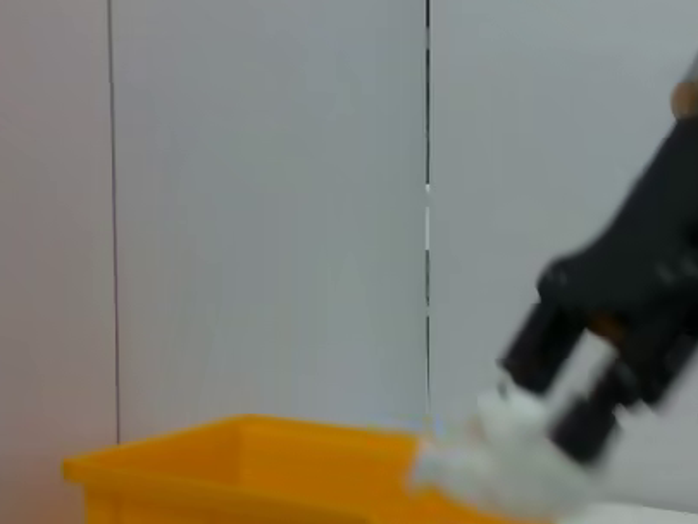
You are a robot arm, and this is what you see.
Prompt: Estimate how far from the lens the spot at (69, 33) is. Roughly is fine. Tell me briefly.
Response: Roughly 0.58 m from the viewpoint.

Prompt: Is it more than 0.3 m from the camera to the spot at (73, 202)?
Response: Yes

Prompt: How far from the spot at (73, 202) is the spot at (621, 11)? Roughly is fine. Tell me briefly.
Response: approx 0.48 m

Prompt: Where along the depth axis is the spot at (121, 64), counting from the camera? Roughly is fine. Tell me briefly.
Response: 0.61 m from the camera.

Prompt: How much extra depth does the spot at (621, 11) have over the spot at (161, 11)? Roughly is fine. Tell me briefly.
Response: Around 0.21 m deeper.

